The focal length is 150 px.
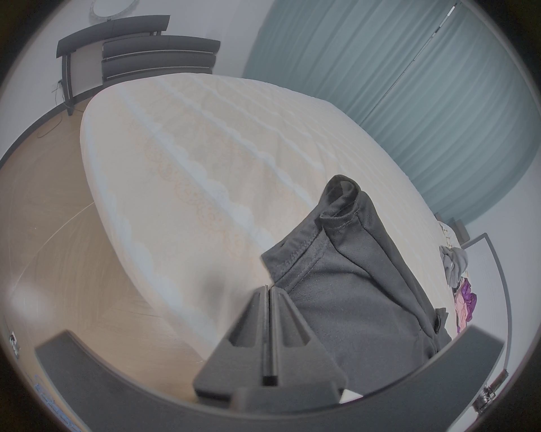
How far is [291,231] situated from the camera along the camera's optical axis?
128 mm

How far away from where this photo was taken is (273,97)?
0.342 metres

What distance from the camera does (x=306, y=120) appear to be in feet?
1.075

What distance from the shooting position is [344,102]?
113.0 centimetres

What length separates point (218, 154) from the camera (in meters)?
0.137

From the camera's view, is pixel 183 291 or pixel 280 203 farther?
pixel 280 203

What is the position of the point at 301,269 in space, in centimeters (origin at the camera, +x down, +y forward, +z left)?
(4.3, 11.0, -2.5)

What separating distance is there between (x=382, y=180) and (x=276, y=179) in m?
0.384

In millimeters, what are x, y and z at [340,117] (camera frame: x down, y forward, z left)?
(-563, 681, -398)

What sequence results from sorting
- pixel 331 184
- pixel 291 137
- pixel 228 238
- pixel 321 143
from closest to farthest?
pixel 228 238 → pixel 331 184 → pixel 291 137 → pixel 321 143

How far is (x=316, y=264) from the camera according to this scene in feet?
0.392

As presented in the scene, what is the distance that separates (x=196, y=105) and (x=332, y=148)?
27.5 centimetres

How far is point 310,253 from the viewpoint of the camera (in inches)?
4.78

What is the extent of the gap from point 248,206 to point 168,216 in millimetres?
62

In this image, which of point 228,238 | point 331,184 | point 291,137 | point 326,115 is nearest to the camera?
point 228,238

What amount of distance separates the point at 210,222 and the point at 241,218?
2.4 centimetres

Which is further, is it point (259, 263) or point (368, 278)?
point (368, 278)

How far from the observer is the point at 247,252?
0.102 m

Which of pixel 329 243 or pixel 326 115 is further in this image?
pixel 326 115

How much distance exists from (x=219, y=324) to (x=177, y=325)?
26 mm

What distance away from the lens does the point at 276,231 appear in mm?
121

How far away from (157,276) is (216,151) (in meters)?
0.124

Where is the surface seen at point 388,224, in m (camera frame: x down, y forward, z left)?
(0.016, 0.231, -0.227)
